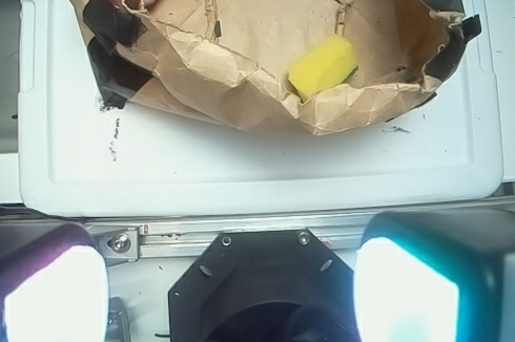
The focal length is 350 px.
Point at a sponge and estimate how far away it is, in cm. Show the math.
Pixel: (323, 65)
Edges: (294, 87), (353, 48)
Apparent size = sqrt((353 - 294)^2 + (87 - 48)^2) = 71 px
Physical size: about 5.4 cm
Depth = focal length * physical size / apparent size = 350 * 5.4 / 71 = 26.6 cm
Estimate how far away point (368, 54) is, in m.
0.290
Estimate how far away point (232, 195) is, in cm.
27.7
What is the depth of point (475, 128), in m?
0.278
